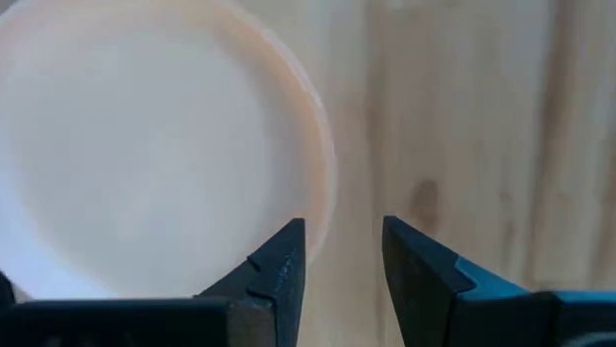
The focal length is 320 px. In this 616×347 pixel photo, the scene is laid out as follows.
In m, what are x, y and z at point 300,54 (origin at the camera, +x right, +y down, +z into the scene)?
(-0.004, -0.064, 0.175)

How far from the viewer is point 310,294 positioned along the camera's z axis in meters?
0.206

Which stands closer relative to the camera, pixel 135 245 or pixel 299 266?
pixel 299 266

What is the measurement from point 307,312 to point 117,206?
0.133 m

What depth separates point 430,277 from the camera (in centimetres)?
6.9

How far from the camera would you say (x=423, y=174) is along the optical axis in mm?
191

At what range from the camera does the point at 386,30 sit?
0.569 ft

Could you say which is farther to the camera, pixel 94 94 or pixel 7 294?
pixel 7 294

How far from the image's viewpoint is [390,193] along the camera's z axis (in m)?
0.193

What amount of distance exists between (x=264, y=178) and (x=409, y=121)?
90 mm

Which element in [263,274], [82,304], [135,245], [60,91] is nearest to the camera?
[82,304]

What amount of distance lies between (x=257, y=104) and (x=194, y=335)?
15.6 centimetres

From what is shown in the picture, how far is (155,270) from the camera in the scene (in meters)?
0.200

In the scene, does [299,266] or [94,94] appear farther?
[94,94]

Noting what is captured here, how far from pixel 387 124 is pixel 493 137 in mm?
64

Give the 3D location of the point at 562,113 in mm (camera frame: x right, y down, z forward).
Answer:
(149, -35, 185)

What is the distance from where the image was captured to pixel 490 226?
0.654ft

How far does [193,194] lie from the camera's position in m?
0.190

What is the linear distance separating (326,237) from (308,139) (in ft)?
0.202

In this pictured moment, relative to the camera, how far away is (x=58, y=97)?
0.578 feet

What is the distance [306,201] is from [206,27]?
0.360ft

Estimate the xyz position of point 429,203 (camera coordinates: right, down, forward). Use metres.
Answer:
(0.074, 0.018, 0.195)

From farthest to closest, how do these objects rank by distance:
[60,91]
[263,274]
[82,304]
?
[60,91], [263,274], [82,304]
